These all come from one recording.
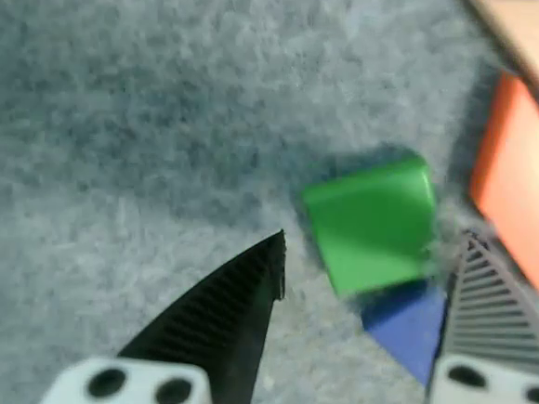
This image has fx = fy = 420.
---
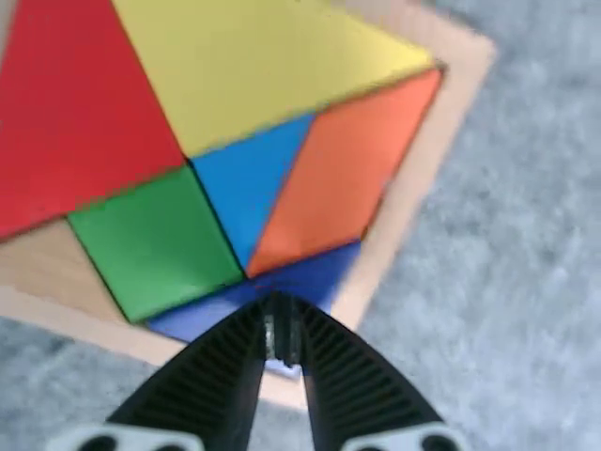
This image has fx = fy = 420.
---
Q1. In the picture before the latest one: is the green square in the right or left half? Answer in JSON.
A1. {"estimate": "right"}

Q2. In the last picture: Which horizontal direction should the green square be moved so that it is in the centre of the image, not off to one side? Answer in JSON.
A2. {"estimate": "right"}

